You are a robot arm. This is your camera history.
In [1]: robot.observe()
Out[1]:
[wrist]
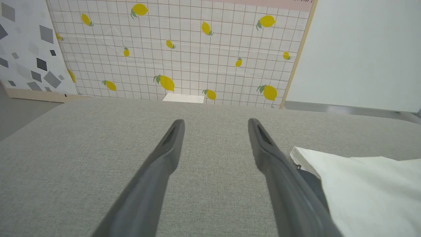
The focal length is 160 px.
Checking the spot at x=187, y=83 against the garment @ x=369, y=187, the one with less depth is the garment @ x=369, y=187.
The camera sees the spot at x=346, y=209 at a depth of 19.9 cm.
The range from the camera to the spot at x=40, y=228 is 16.7 cm.
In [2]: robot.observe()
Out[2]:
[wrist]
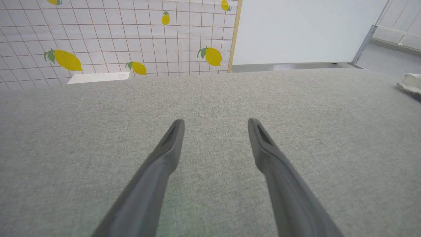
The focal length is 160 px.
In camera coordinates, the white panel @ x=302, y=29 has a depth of 93.8 cm.
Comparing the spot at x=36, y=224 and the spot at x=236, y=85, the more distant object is the spot at x=236, y=85.
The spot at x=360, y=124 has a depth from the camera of 19.3 cm.
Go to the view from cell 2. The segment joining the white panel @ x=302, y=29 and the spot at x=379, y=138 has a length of 98.5 cm.
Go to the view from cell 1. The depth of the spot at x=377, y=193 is 21.9 cm.
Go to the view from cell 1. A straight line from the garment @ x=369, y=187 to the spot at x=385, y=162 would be 8.2 cm long.
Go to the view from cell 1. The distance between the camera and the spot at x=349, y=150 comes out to 29.8 cm.
